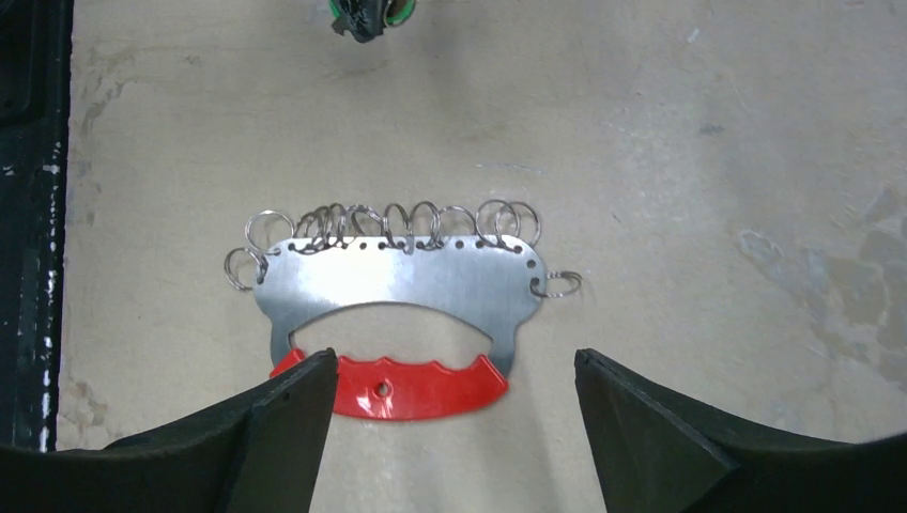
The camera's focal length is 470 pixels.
Question: Tell me whether the keys near (398, 224) is left or right of the end effector.
Answer: left

Question: How far should I advance the hand so its fingertips are level with the keys near (398, 224)? Give it in centimetres. No need to be exact.
Answer: 11

